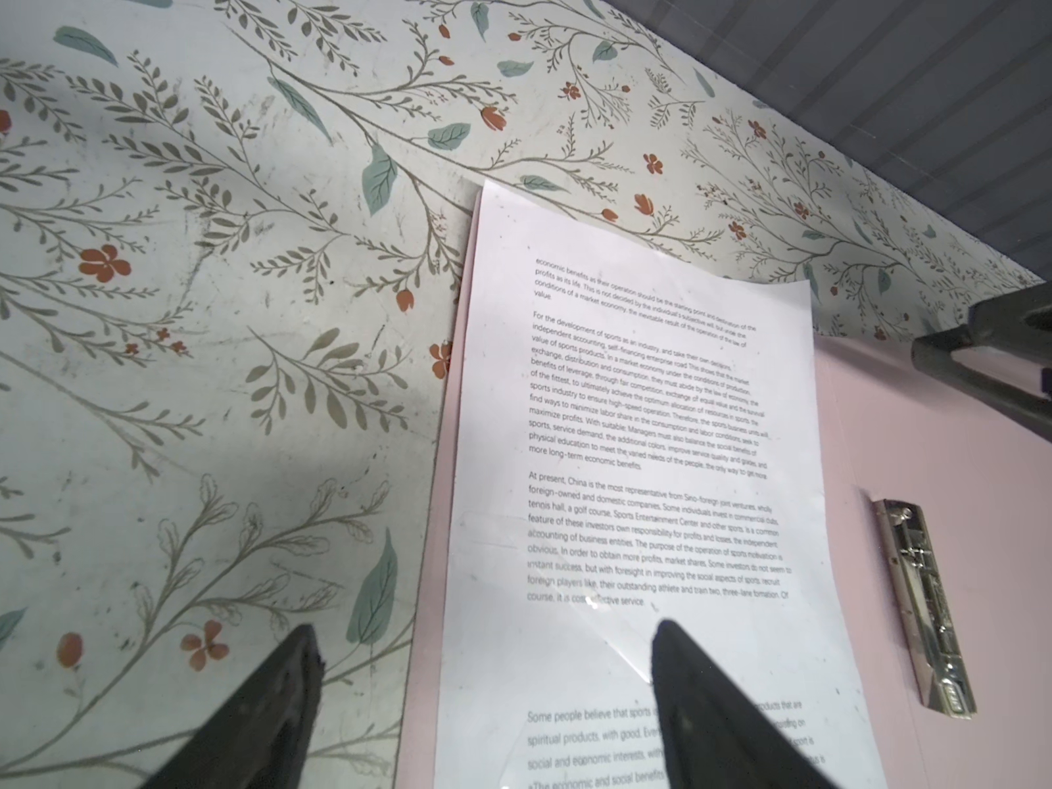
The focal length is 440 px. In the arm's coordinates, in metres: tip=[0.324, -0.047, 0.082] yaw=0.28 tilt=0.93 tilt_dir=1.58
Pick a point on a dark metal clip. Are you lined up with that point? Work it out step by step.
Dark metal clip: at (926, 609)
Spot straight below the gripper: (412, 634)
Offset right in the image ~ 0.270 m
Offset up in the image ~ 0.005 m
Image right, in the arm's axes = (cos(yaw), sin(yaw)) = (cos(0.28), sin(0.28)) = (0.961, 0.276)
Image up, in the arm's axes = (-sin(yaw), cos(yaw)) = (-0.276, 0.961)
Move = offset right * image right + offset up * image up = 0.270 * (0.961, 0.276) + 0.005 * (-0.276, 0.961) = (0.258, 0.079) m
Goal = tip + move = (0.324, -0.047) + (0.258, 0.079) = (0.582, 0.032) m
Length of the move = sqrt(0.258**2 + 0.079**2) = 0.270 m
Lined up (within 0.02 m)? 0.270 >= 0.02, so no
